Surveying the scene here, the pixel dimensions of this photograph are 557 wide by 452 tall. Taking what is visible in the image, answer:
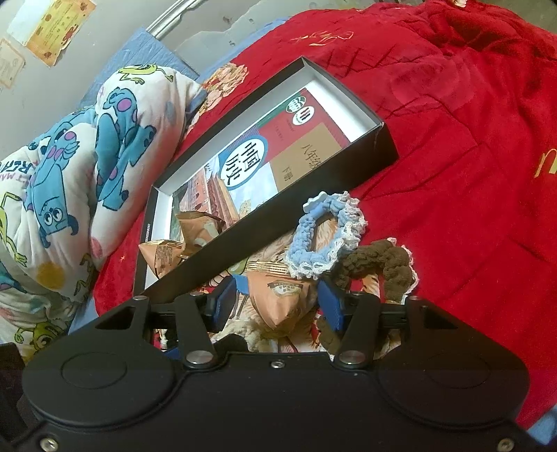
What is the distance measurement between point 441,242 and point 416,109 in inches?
5.02

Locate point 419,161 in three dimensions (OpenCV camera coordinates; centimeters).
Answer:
(10.5, -4.2, 16.8)

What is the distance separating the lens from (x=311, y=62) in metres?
0.28

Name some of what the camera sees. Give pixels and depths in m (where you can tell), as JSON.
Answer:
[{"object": "blue crochet scrunchie", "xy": [324, 240]}, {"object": "cartoon quilt", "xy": [70, 156], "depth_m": 0.437}, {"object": "black shallow box", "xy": [279, 223], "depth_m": 0.213}]

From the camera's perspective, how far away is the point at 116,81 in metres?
0.47

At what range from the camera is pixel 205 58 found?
1044 millimetres

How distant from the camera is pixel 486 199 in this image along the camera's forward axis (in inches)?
4.80

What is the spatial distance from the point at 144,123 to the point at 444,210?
53.0cm

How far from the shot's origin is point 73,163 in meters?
0.43

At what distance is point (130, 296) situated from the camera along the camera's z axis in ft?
1.14

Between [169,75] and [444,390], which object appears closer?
[444,390]

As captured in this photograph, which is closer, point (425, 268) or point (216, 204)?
point (425, 268)

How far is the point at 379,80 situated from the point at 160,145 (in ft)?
1.44

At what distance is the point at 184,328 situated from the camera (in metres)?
0.07

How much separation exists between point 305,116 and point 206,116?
33.8 cm

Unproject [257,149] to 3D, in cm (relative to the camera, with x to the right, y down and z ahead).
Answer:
(-2.5, -8.6, 31.6)

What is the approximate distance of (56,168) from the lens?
42.2 centimetres

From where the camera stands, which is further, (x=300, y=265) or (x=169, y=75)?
(x=169, y=75)
